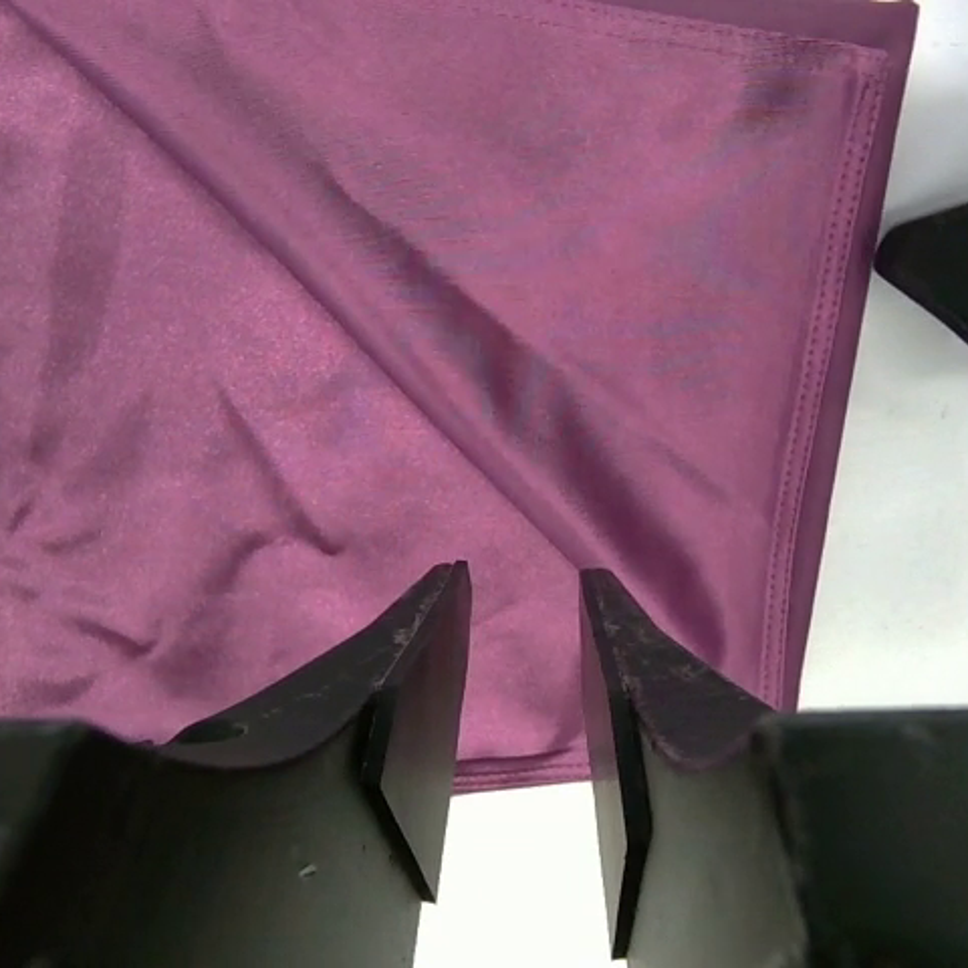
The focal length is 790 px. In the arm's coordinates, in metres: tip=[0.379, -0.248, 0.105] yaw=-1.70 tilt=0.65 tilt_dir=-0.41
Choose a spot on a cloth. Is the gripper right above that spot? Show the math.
Cloth: at (325, 297)
Going straight down, the gripper lands at: (469, 469)
Error right in the picture: about -0.037 m
Error up in the picture: about 0.051 m
Picture right, in the arm's axes = (cos(yaw), sin(yaw)) = (cos(-1.70), sin(-1.70)) = (-0.129, -0.992)
Picture up, in the arm's axes = (-sin(yaw), cos(yaw)) = (0.992, -0.129)
Move = error right * picture right + error up * picture up = -0.037 * (-0.129, -0.992) + 0.051 * (0.992, -0.129) = (0.055, 0.030) m
Goal = tip + move = (0.379, -0.248) + (0.055, 0.030) = (0.434, -0.218) m
Length of the move = sqrt(0.055^2 + 0.030^2) = 0.063 m
Lined up (within 0.02 m)? 0.063 >= 0.02, so no
